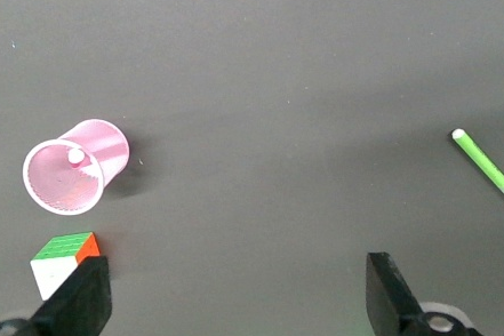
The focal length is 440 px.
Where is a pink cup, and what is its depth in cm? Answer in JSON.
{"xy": [70, 168], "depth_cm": 54.3}
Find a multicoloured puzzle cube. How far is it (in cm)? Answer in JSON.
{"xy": [60, 258], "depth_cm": 55.7}
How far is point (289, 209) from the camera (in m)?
0.59
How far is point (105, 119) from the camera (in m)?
0.57
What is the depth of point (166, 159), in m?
0.58
